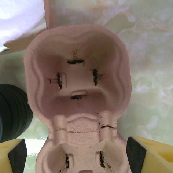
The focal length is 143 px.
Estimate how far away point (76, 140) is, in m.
0.147
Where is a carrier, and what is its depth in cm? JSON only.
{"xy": [78, 88], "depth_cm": 18.6}
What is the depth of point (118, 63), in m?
0.145
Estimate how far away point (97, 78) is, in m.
0.183
